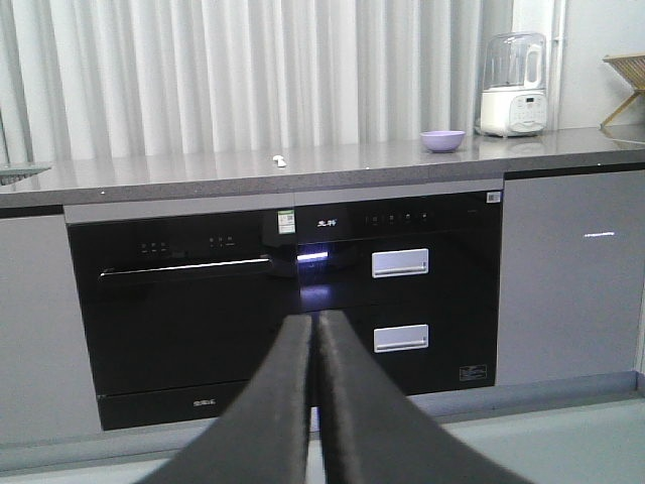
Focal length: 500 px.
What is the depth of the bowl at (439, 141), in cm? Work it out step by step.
Physical span ≈ 11.1 cm
Edges: (422, 141), (461, 141)
Span in pixels = 461 - 422 = 39 px
Distance from the camera = focal length · physical span / span in pixels = 500 · 11.1 / 39 = 142.3 cm
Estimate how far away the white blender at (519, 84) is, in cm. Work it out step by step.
Physical span ≈ 21.8 cm
Edges: (483, 84), (544, 84)
Span in pixels = 544 - 483 = 61 px
Distance from the camera = focal length · physical span / span in pixels = 500 · 21.8 / 61 = 178.7 cm
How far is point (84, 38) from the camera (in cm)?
178.7
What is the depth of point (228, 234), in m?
1.33
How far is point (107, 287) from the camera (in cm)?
131.2
